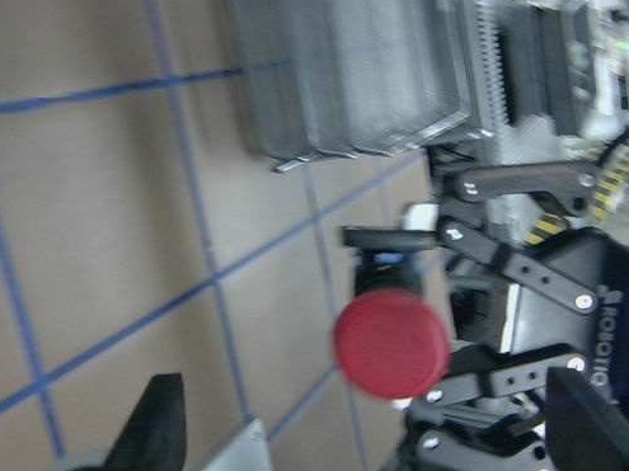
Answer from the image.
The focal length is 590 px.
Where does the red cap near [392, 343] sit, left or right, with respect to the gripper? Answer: right
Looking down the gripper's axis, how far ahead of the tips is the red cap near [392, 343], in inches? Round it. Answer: 2
